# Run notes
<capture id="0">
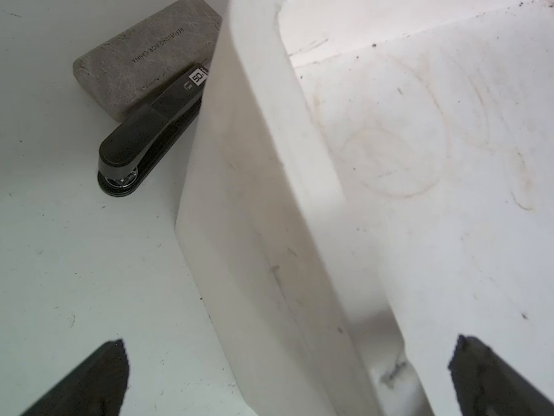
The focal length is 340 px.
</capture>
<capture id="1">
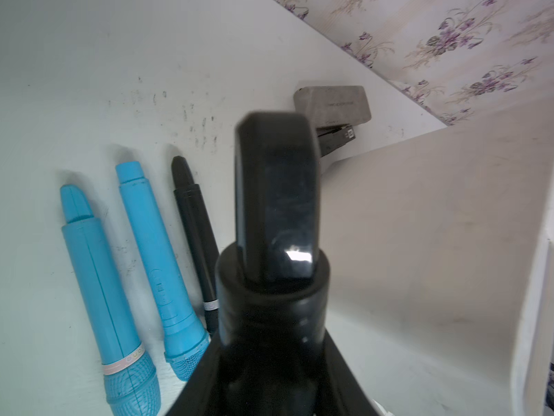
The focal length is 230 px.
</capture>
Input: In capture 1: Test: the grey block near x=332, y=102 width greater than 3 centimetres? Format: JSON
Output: {"answer": true}
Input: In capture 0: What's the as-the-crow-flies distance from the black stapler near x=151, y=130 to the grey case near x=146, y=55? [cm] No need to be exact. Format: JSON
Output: {"answer_cm": 9}
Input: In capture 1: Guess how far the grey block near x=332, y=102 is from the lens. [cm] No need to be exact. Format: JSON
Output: {"answer_cm": 41}
